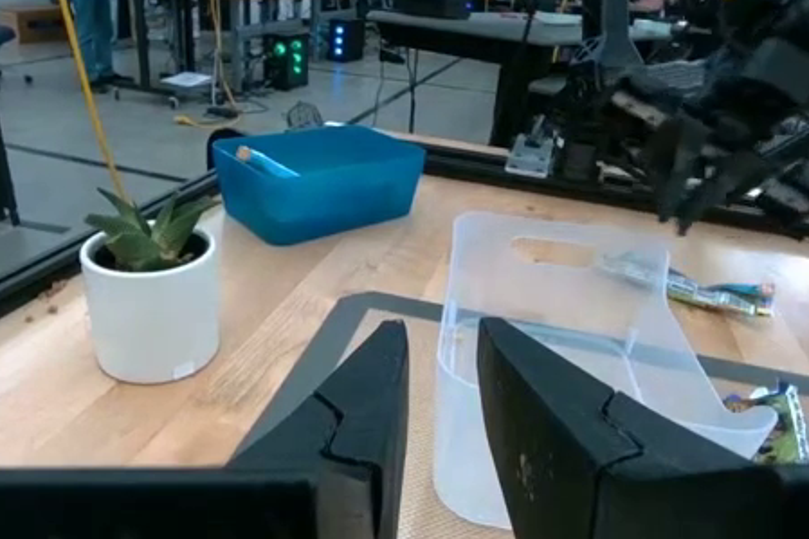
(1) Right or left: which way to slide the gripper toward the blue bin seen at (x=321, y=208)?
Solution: Left, judging by the image.
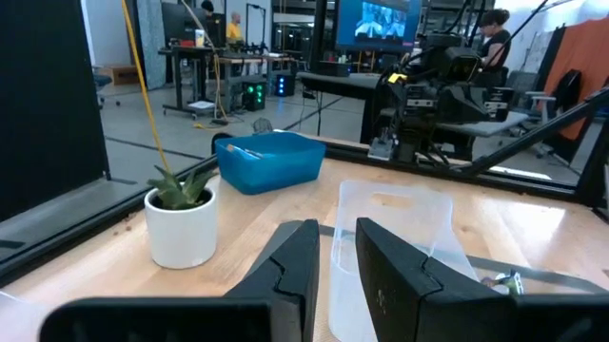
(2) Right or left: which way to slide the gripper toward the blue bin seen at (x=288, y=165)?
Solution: Left, judging by the image.
